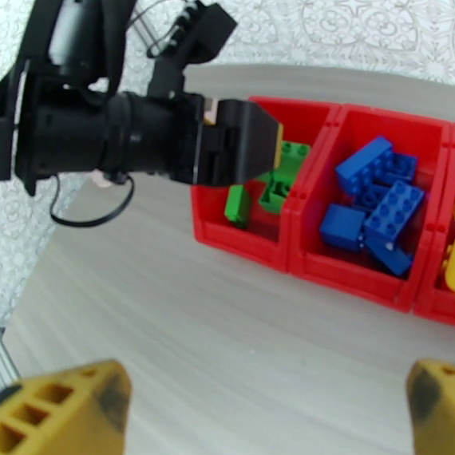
For the blue brick @ <342, 225> to be centred across the width of the image, it must move to the left.
Horizontal centring requires the blue lego @ <401, 199> to move toward the left.
